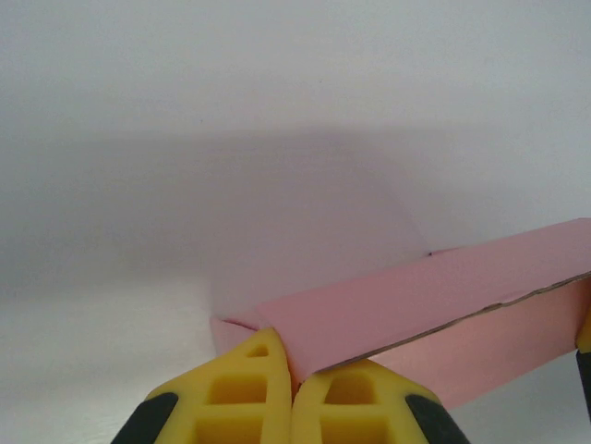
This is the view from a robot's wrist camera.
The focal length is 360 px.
(1) How far from the paper box at (x=416, y=296) is the spot at pixel (x=532, y=158)?
[A] 250 mm [B] 577 mm [C] 380 mm
Solution: A
(2) Tell me: the paper box at (x=416, y=296) or the table at (x=278, y=177), which is nearer the camera?
[A] the paper box [B] the table
Solution: A
(3) distance camera the spot at pixel (x=532, y=158)
[A] 98 mm [B] 140 mm [C] 287 mm [D] 201 mm
Solution: C
(4) Of the two, the spot at pixel (x=388, y=46) and the spot at pixel (x=230, y=134), which one is farther back?
[A] the spot at pixel (x=388, y=46) [B] the spot at pixel (x=230, y=134)
Solution: A
(5) I want to know how far the spot at pixel (x=80, y=111) is from the camera.
[A] 109 mm [B] 177 mm
Solution: B
(6) In this picture, how far from the camera is the spot at pixel (x=323, y=141)?
[A] 388 mm [B] 677 mm [C] 222 mm
Solution: C
(7) How far does the spot at pixel (x=438, y=243) lie from the point of view of this shot?
[A] 244 mm [B] 2182 mm [C] 1052 mm [D] 507 mm
Solution: A
(8) Q: distance between the table at (x=278, y=177) and the spot at pixel (x=438, y=243)?
[A] 119 mm [B] 235 mm
Solution: A
